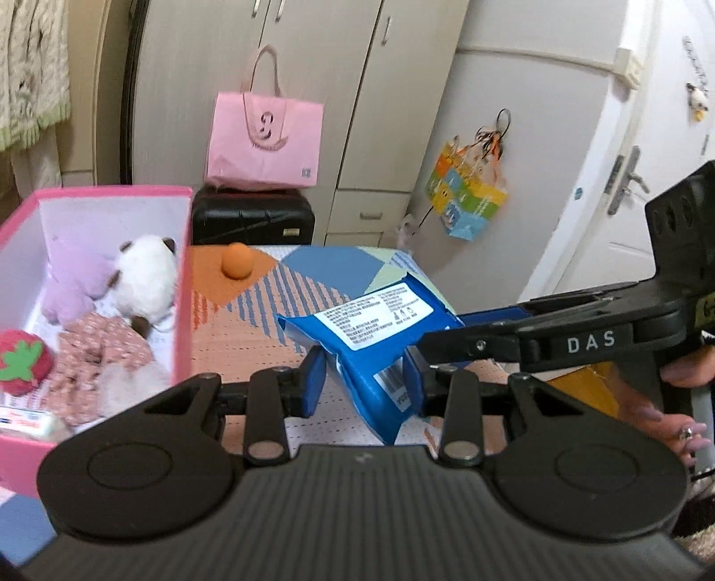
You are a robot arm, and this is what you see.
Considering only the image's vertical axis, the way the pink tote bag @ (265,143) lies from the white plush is up.
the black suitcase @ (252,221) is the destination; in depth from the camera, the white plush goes farther
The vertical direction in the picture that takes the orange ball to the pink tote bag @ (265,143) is up.
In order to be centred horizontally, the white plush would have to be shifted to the right.
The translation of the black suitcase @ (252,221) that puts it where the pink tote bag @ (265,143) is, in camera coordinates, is 0.029 metres to the right, 0.223 metres up and 0.011 metres back.
